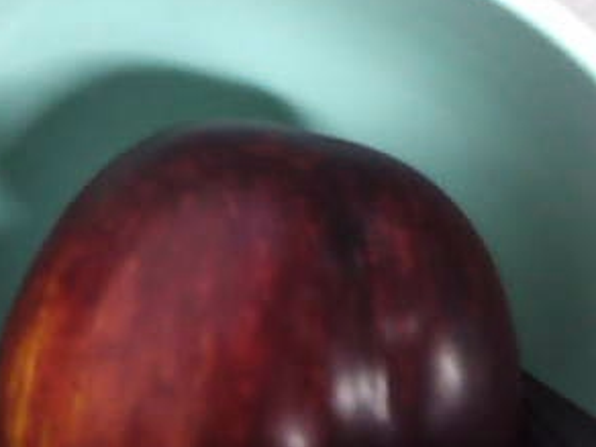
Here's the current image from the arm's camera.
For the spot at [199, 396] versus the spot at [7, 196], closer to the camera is the spot at [199, 396].
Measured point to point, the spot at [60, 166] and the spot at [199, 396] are 3 in apart.
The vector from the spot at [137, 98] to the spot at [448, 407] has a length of 3 in.
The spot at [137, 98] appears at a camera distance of 5 in.
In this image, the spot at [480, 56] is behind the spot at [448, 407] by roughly 1 in.
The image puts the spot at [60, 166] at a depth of 6 in.
